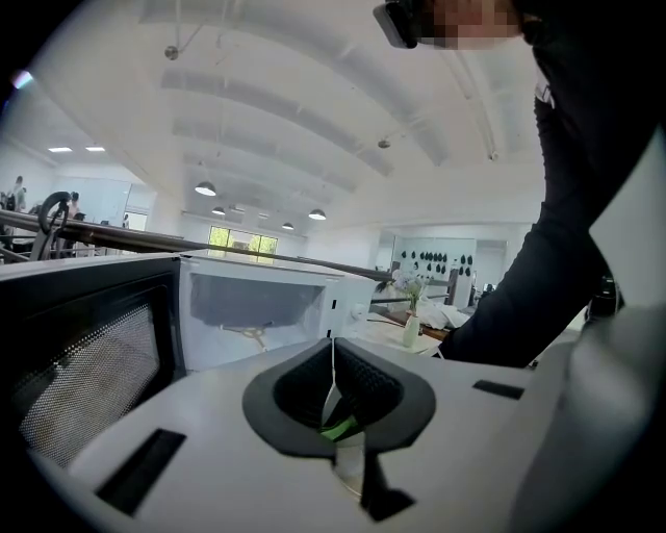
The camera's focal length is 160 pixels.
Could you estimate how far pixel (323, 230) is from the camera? 589.1 cm.
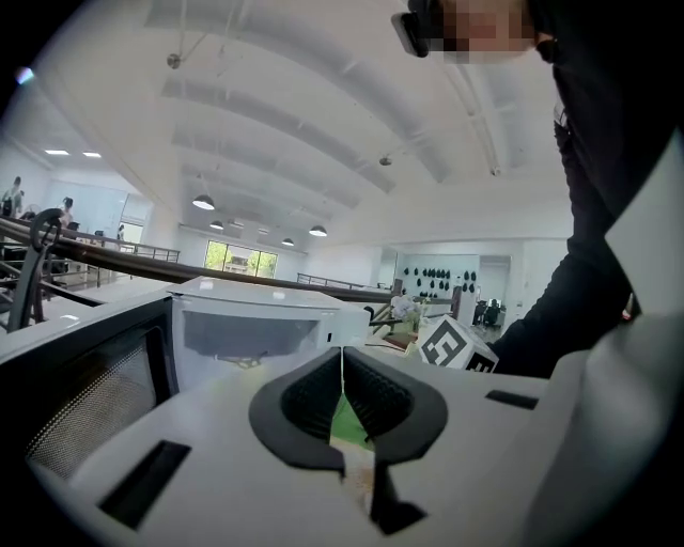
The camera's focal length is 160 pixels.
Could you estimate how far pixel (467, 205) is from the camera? 258.3 cm.
